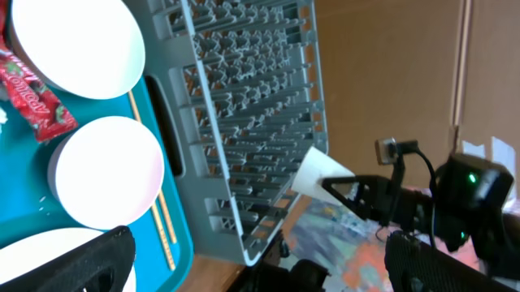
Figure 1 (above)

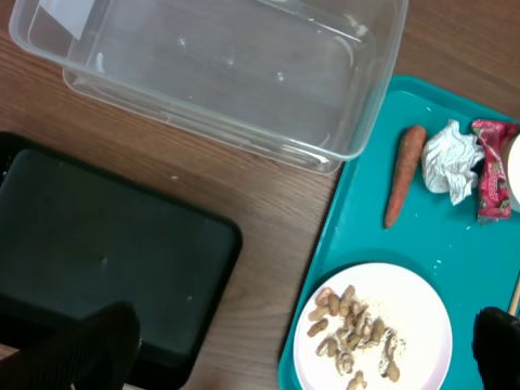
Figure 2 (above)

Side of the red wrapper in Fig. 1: left.
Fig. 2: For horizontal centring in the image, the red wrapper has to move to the left.
